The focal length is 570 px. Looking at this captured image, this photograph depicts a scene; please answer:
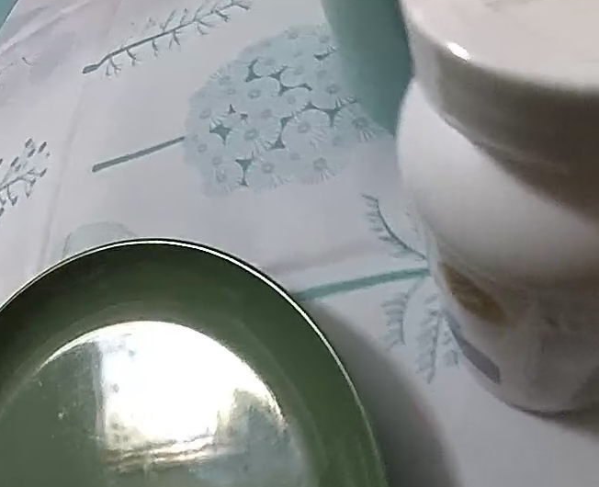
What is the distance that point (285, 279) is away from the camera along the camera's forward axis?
6.56 inches

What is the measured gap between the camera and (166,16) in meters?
0.278

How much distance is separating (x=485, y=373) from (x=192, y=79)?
7.09 inches

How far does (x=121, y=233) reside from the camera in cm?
20.4

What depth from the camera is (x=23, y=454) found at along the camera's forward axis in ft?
0.547

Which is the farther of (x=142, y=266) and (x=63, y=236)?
(x=63, y=236)

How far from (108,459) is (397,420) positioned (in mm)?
88

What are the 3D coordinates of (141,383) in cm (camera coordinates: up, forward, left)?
(-4.0, 16.1, 4.8)

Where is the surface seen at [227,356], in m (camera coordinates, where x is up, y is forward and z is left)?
(-0.031, 0.155, 0.020)

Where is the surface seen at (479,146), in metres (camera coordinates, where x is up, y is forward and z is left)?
(0.013, 0.066, -0.021)

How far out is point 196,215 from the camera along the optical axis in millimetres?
194

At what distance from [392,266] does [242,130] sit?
8.5 centimetres

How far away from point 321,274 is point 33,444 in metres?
0.112

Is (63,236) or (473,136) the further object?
(63,236)

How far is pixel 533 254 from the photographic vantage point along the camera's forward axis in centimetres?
6.7

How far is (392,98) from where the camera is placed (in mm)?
168

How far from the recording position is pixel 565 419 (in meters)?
0.119

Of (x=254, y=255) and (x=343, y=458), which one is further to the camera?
(x=254, y=255)

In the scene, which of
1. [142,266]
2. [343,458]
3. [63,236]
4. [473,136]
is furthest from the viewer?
[63,236]

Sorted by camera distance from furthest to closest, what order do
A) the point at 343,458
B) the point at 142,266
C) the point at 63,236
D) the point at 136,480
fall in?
the point at 63,236 > the point at 142,266 > the point at 136,480 > the point at 343,458

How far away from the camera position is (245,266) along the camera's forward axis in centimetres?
15.3

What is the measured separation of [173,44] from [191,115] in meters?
0.061

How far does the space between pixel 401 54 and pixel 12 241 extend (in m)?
0.183
